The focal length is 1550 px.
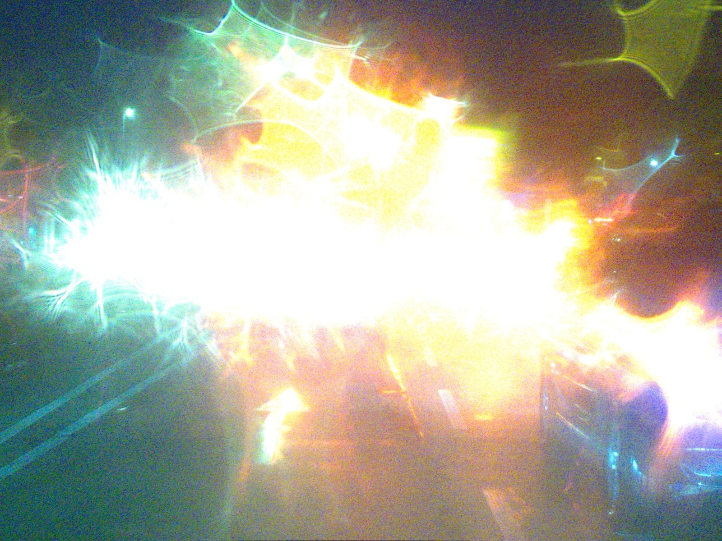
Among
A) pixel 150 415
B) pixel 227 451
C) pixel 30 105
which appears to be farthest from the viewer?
pixel 30 105

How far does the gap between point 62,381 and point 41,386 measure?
84 cm

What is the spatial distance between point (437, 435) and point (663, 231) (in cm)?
543

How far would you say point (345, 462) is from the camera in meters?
10.5

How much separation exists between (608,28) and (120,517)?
217ft

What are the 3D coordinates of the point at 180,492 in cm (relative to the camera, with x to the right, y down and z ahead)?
(-105, 128, 897)

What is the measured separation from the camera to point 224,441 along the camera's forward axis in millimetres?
11612

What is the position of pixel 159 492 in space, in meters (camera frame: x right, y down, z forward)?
(-1.18, 1.30, 9.08)

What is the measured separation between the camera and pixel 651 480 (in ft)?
24.4

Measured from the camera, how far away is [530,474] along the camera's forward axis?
1042 cm

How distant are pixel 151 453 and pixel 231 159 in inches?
1445

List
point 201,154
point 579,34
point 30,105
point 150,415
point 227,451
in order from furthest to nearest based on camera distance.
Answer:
point 579,34 > point 201,154 > point 30,105 > point 150,415 > point 227,451

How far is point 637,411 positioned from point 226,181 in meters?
40.6

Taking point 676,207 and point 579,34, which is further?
point 579,34

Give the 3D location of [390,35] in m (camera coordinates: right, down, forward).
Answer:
(1.38, -11.01, 72.89)

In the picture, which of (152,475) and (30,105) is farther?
(30,105)

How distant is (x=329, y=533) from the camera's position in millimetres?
8263

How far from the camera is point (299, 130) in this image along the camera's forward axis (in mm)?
47241

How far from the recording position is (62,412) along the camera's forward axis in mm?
13117

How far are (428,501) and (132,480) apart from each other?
1.86m

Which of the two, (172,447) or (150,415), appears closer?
(172,447)

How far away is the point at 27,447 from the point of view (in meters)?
11.1

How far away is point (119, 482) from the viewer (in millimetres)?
9481
